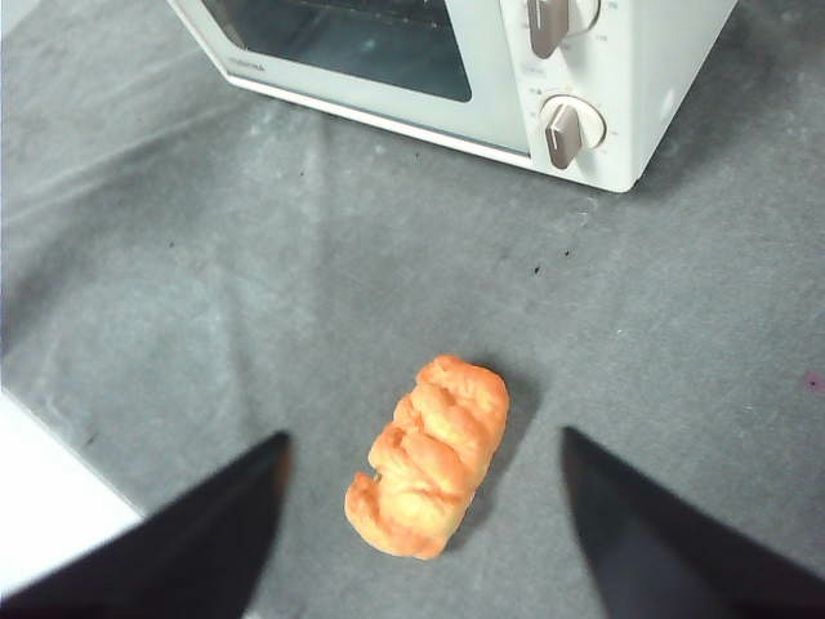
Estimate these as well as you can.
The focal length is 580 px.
Query: For the tool to point directly at the bread seen at (429,454), does it move up or down in the camera picture?
Result: Shift down, then it points at the bread seen at (429,454).
Query: How far past the fingertips, in the pointing direction, is the bread seen at (429,454)?
Result: 0.144 meters in the pointing direction.
Query: how much left or right till im lined up with the bread seen at (429,454)
Result: Looks like 0.003 meters right.
